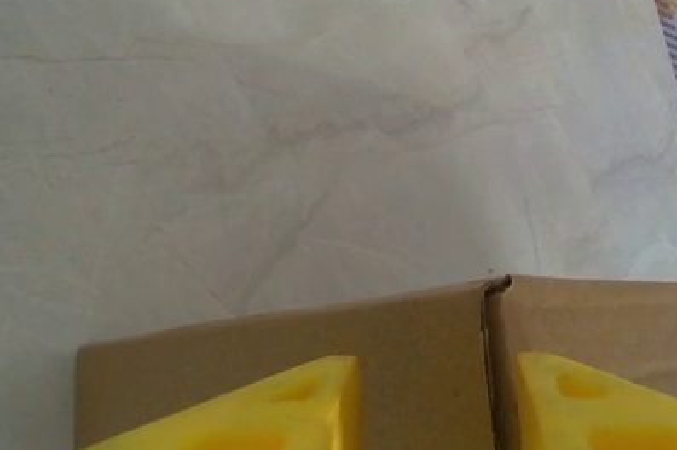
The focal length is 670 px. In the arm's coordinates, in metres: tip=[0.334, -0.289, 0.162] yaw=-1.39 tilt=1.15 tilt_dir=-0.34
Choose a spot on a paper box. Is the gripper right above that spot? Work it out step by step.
Paper box: pixel (624, 326)
Spot straight below the gripper: (37, 430)
Offset right in the image ≈ 0.050 m
Offset up in the image ≈ 0.015 m
Image right, in the arm's axes = (cos(yaw), sin(yaw)) = (cos(-1.39), sin(-1.39)) = (0.180, -0.984)
Image up, in the arm's axes = (-sin(yaw), cos(yaw)) = (0.984, 0.180)
Move = offset right × image right + offset up × image up = 0.050 × (0.180, -0.984) + 0.015 × (0.984, 0.180) = (0.024, -0.046) m
Goal = tip + move = (0.334, -0.289) + (0.024, -0.046) = (0.358, -0.335) m
Distance to move = √(0.024² + (-0.046)²) = 0.052 m
Lined up (within 0.02 m)? 0.052 ≥ 0.02, so no
